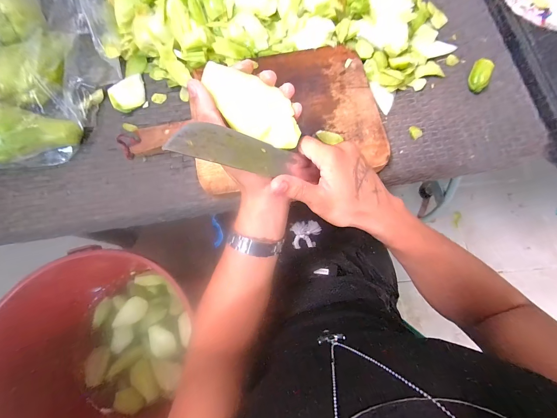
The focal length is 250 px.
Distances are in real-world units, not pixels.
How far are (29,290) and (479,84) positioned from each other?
3.319 feet

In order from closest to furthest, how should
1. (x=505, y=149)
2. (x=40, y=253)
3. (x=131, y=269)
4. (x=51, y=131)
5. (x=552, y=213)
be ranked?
1. (x=51, y=131)
2. (x=505, y=149)
3. (x=131, y=269)
4. (x=552, y=213)
5. (x=40, y=253)

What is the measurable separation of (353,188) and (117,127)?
401 mm

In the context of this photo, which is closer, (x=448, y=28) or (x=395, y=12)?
(x=395, y=12)

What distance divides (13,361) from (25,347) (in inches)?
1.19

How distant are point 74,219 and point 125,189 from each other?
84 millimetres

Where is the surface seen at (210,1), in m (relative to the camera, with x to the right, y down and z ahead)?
(-0.113, -0.348, 0.417)

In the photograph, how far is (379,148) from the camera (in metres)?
0.379

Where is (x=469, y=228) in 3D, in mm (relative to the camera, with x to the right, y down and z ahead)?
(941, 94, 1230)

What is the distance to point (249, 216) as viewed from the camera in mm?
260

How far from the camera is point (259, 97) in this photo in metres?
0.261

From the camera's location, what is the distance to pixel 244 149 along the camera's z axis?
22.7 centimetres

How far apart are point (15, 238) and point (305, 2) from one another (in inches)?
23.29

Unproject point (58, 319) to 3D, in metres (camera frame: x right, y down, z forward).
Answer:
(-0.572, 0.288, 0.649)

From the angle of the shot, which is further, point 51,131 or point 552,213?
point 552,213

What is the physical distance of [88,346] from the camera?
0.707 m

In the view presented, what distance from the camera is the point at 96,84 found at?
1.369 ft

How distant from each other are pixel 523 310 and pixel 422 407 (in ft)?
0.681

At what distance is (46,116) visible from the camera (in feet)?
1.225

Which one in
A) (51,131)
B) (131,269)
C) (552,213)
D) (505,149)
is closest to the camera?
(51,131)

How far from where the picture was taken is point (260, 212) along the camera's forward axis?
0.851ft

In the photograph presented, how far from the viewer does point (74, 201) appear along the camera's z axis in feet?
1.265
